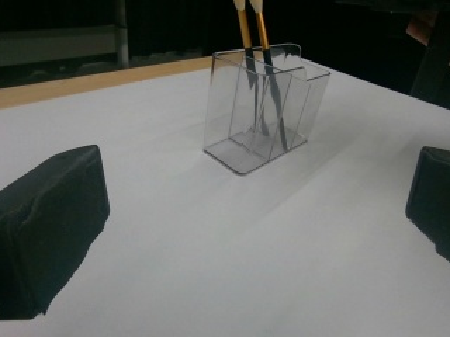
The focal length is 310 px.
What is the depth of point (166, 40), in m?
2.58
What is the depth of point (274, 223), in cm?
25.5
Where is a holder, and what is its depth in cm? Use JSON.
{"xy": [266, 96], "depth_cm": 25.9}
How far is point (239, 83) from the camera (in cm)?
26.0
